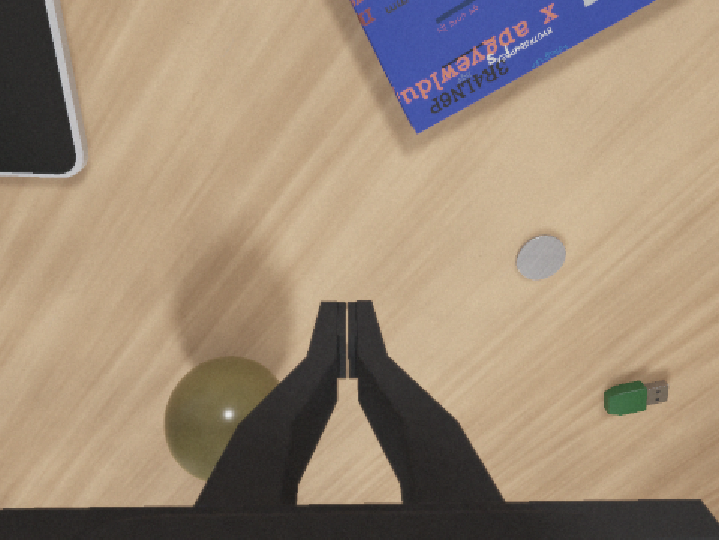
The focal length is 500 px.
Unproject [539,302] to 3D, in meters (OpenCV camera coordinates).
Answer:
(0.087, 0.016, 0.246)

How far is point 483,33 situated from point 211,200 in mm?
123

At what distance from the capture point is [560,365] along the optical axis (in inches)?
10.44

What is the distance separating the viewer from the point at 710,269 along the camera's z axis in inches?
9.57

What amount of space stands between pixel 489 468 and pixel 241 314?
0.578ft

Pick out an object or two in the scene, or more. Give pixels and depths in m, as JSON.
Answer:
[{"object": "USB stick", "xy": [634, 396], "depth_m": 0.269}, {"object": "coin", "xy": [541, 257], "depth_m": 0.231}, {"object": "ball", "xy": [211, 410], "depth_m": 0.204}]

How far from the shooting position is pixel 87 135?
194 millimetres

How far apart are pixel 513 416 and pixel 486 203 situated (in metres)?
0.130

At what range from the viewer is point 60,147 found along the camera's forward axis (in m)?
0.187

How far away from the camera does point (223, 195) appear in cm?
20.9

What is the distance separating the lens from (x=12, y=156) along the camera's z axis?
188mm

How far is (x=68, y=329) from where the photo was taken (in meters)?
0.235

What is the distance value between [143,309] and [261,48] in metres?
0.130

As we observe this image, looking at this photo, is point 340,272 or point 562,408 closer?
point 340,272

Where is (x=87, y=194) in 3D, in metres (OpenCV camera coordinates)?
(-0.114, -0.032, 0.205)

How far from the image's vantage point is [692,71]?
0.653 feet
